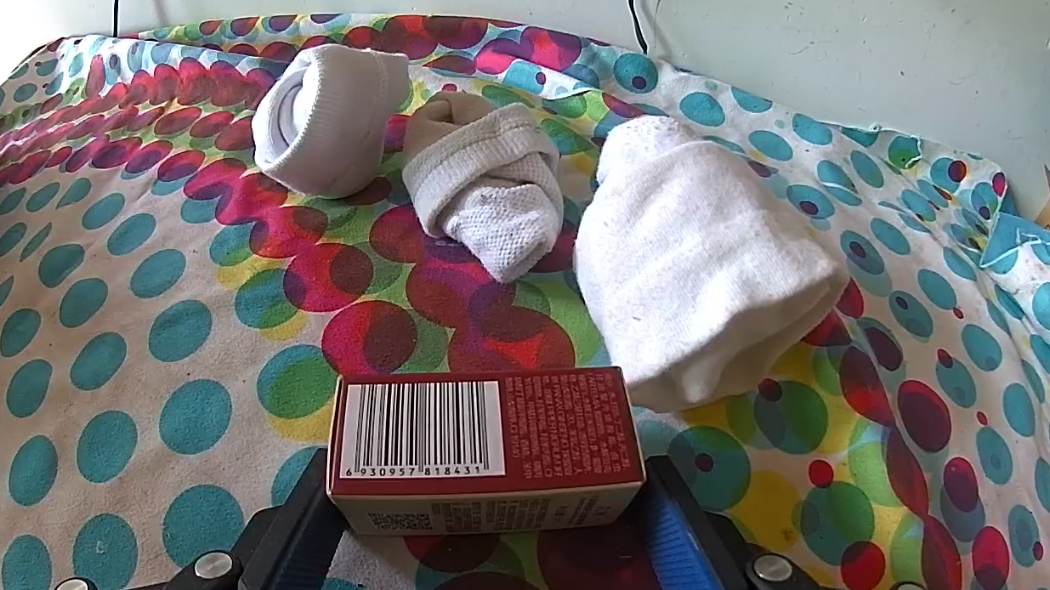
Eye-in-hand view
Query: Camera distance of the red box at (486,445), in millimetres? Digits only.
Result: 100
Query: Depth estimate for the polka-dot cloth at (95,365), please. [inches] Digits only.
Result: 5.5
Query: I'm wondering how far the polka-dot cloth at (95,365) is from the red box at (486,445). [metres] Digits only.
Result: 0.140
